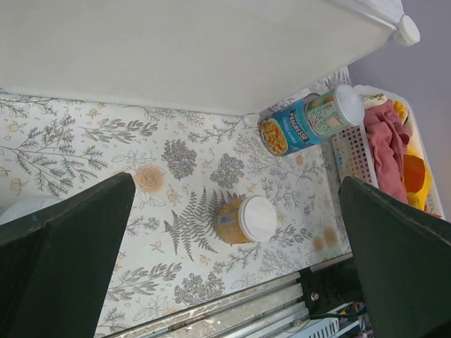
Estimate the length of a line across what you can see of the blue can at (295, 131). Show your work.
Actual size ≈ 7.7 cm
Opposite edges: (286, 106), (301, 148)
Size in pixels = √((301 - 286)² + (148 - 106)²) = 45 px
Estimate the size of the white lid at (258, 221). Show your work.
Actual size ≈ 6.3 cm
Opposite edges: (258, 196), (258, 241)
Size in pixels = 241 - 196 = 45 px
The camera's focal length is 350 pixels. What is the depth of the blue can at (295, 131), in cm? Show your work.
Distance from the camera = focal length × actual size / size in pixels = 350 × 7.7 / 45 = 59.9 cm
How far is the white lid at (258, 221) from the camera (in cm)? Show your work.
Distance from the camera = focal length × actual size / size in pixels = 350 × 6.3 / 45 = 49.0 cm
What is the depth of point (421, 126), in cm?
84.8
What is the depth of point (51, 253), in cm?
8.8
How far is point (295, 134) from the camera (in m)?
0.58
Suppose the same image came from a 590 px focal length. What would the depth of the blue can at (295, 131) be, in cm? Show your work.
Distance from the camera = focal length × actual size / size in pixels = 590 × 7.7 / 45 = 101.0 cm
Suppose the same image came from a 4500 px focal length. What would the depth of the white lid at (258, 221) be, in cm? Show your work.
Distance from the camera = focal length × actual size / size in pixels = 4500 × 6.3 / 45 = 630.0 cm
